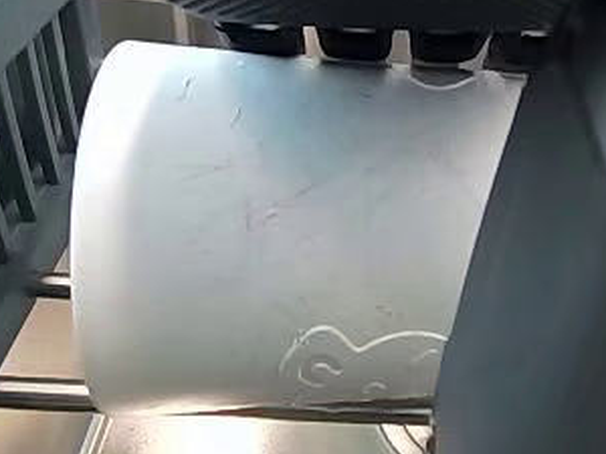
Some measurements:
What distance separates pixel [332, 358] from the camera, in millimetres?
About 95 mm

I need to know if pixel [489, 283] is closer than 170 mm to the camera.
Yes

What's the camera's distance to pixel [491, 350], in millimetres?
About 72 mm

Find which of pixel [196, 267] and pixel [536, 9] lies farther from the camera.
Pixel [196, 267]

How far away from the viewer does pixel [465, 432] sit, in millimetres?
About 77 mm

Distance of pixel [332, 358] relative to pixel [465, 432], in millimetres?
About 25 mm

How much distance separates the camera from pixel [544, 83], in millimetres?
About 64 mm

